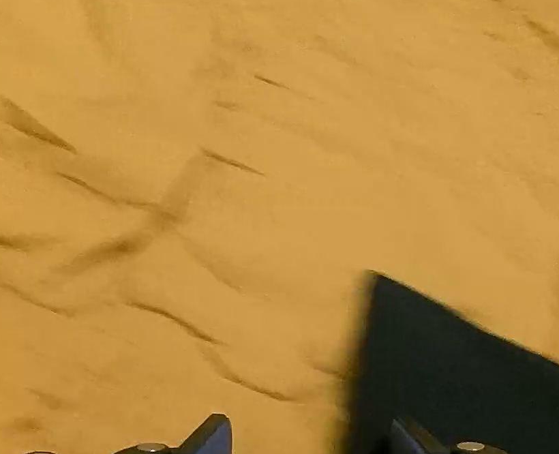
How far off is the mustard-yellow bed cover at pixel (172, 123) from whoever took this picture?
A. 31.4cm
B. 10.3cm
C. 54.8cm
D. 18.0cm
A
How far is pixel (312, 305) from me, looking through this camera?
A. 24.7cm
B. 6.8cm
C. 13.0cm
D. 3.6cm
A
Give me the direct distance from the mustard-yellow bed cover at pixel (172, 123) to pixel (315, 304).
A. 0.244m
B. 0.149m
B
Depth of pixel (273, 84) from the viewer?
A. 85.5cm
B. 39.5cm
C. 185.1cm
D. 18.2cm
B
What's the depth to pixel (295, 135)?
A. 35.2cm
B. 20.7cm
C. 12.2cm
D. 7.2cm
A
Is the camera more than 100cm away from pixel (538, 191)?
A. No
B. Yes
A
